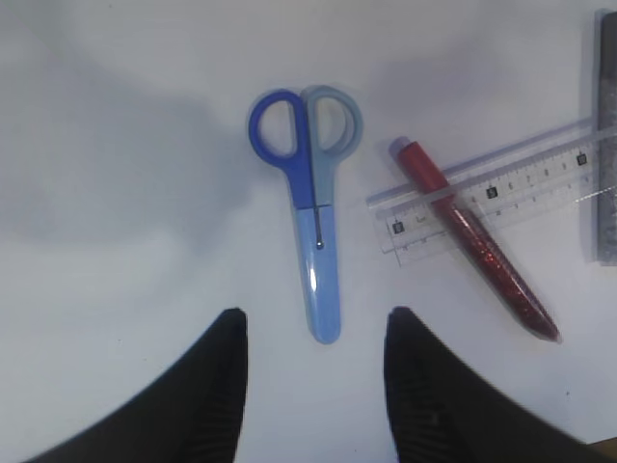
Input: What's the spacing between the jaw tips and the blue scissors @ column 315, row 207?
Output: roughly 107 mm
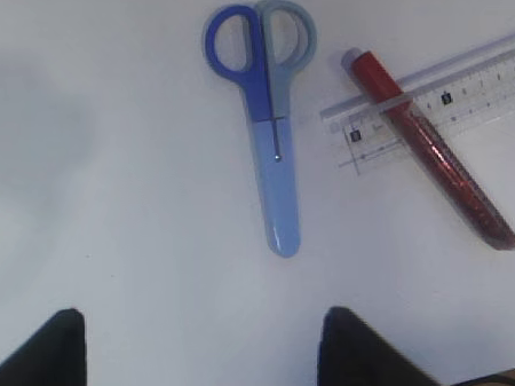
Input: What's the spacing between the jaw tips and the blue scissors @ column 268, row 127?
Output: roughly 164 mm
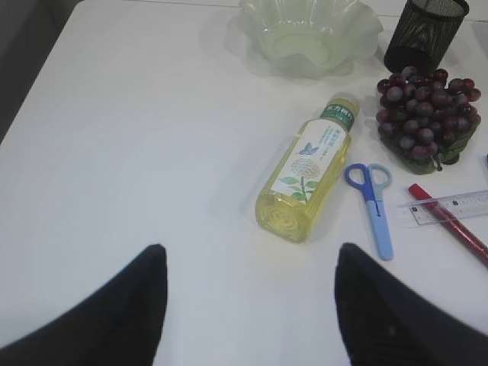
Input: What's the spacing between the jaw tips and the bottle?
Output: roughly 256 mm
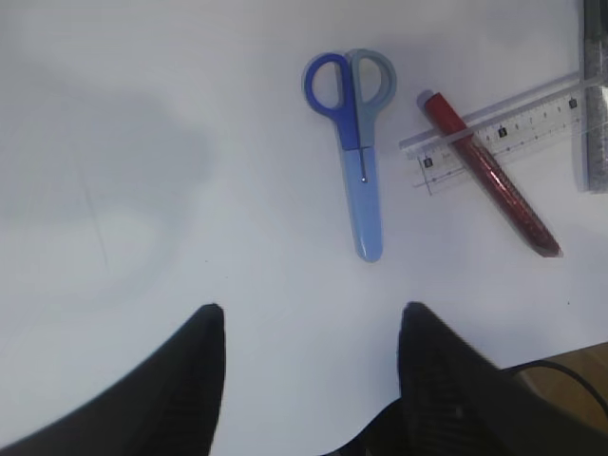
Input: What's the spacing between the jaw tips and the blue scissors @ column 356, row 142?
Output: roughly 166 mm
